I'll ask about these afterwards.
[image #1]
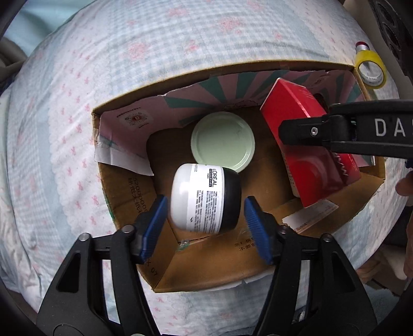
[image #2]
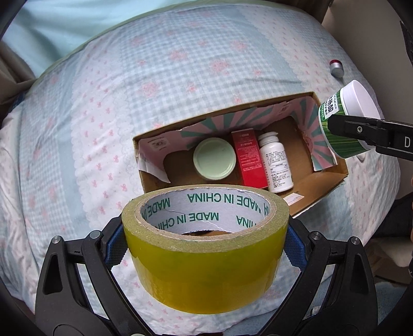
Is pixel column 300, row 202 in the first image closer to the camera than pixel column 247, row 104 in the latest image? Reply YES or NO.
YES
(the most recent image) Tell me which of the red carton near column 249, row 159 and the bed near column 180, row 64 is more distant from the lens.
the bed
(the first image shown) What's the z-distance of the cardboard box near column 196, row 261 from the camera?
13.8 cm
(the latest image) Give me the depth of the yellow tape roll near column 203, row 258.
5.4 cm
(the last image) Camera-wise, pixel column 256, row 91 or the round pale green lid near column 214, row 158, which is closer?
the round pale green lid near column 214, row 158
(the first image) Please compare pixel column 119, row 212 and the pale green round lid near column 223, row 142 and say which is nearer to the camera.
pixel column 119, row 212
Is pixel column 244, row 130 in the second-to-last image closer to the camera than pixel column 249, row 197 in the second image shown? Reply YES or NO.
NO
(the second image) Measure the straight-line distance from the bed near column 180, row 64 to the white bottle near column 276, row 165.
30.1 cm
